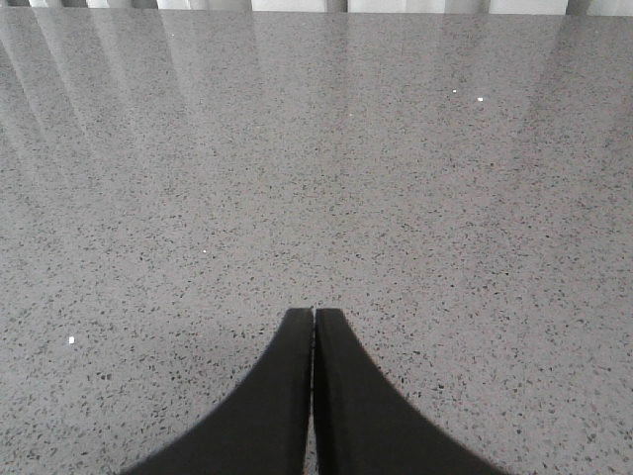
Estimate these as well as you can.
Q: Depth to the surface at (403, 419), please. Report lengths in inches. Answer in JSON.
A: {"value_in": 2.8}
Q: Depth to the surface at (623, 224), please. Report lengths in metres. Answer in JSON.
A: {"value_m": 0.366}
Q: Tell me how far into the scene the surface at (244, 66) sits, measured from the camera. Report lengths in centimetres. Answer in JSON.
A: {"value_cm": 55.8}
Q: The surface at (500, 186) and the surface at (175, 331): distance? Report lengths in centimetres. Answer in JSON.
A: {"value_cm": 27.5}
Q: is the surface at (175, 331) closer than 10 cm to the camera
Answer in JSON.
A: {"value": false}
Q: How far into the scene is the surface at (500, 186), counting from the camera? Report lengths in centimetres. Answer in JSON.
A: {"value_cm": 39.9}
